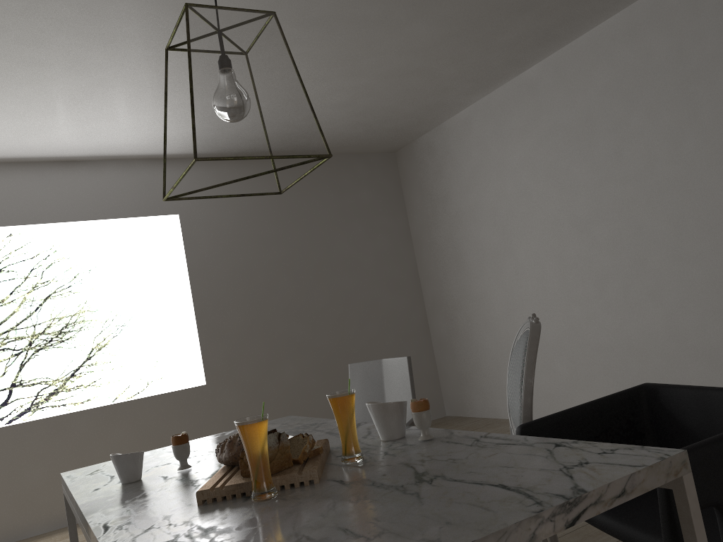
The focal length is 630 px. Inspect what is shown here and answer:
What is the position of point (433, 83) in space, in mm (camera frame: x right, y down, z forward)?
(477, -1235, 4125)

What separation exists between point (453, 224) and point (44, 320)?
123 inches

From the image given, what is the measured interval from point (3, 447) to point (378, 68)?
3243mm

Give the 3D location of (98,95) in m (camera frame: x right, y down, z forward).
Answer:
(-1.42, -0.95, 3.39)

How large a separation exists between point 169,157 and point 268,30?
346 cm

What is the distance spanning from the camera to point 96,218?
4.33 meters

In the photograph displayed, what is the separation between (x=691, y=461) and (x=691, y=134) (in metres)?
2.65

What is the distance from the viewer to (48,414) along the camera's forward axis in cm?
435

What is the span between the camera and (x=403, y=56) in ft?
11.8

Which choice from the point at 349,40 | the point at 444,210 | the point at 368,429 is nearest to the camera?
the point at 368,429

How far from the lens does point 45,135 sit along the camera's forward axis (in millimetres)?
3786

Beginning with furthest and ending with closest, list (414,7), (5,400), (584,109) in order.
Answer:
(5,400)
(584,109)
(414,7)

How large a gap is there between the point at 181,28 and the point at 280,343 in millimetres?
2580

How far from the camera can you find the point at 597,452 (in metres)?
1.16

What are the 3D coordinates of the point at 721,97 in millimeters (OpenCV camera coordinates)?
(1795, -863, 3119)

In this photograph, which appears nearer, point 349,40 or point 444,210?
point 349,40

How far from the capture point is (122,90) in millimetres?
3379

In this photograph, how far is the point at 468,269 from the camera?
4.96m

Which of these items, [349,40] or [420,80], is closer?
[349,40]

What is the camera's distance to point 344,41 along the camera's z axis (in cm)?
328

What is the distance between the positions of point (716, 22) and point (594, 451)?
9.25 feet

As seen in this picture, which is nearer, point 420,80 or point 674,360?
point 674,360

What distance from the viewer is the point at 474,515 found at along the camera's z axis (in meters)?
0.93
